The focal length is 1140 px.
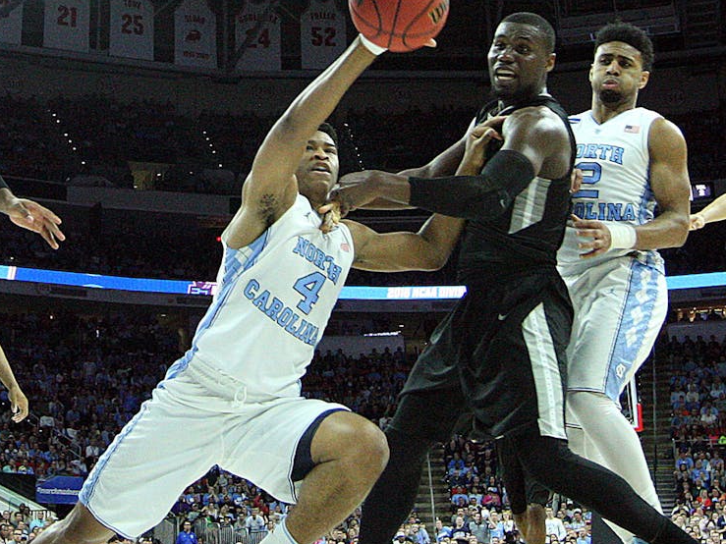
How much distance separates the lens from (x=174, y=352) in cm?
2900

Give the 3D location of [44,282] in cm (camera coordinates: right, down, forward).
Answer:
(-753, 25, 2685)

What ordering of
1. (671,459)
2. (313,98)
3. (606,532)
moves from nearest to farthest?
1. (313,98)
2. (606,532)
3. (671,459)

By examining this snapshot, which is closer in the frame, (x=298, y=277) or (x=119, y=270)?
(x=298, y=277)

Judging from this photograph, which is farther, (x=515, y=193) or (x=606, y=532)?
(x=606, y=532)

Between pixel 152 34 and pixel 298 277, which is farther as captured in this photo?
pixel 152 34

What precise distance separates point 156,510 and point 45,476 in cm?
1945

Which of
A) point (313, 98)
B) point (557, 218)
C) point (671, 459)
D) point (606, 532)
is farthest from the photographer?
point (671, 459)

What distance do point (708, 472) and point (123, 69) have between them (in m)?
17.5

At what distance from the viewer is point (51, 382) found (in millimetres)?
26165

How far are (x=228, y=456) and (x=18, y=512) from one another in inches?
620

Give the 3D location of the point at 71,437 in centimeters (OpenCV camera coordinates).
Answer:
(-617, 350, 2396)

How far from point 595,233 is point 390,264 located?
0.83m

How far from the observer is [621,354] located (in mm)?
4429

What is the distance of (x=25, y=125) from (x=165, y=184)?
149 inches

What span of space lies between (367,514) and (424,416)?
1.51 ft

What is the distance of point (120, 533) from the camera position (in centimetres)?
377

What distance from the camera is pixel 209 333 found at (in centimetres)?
392

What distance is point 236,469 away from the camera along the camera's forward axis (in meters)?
4.03

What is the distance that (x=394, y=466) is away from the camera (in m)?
4.41

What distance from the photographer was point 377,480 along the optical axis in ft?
14.3

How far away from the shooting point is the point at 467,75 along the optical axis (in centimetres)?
3080

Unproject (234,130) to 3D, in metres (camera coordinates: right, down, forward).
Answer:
(-3.41, -3.76, 30.22)
